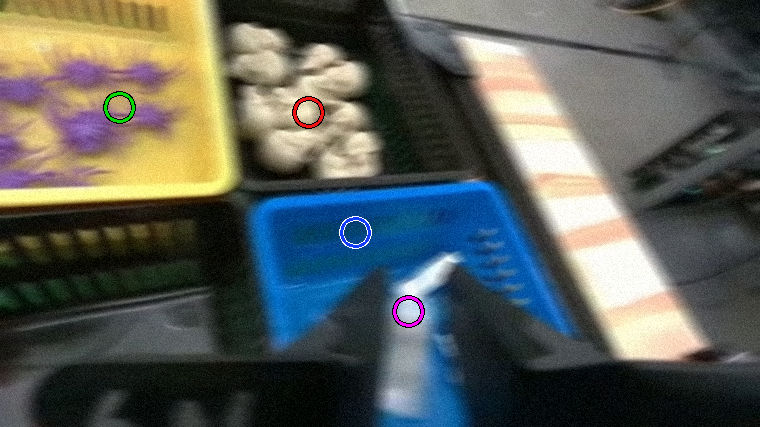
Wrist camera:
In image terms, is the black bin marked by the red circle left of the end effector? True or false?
True.
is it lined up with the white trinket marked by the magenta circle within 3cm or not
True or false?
False.
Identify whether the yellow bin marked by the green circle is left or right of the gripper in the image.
Left.
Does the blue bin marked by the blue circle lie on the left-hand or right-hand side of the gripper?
Left.
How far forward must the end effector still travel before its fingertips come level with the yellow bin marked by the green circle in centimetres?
About 9.3cm.
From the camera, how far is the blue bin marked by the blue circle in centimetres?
About 16.2cm.
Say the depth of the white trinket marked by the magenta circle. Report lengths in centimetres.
About 18.5cm.
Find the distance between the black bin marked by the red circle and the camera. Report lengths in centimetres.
About 20.7cm.
